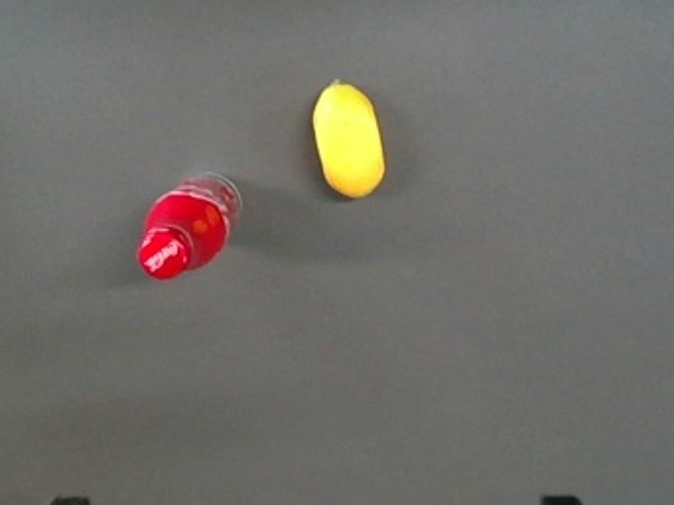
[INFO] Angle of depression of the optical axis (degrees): 78
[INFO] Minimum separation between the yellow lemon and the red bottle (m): 0.06
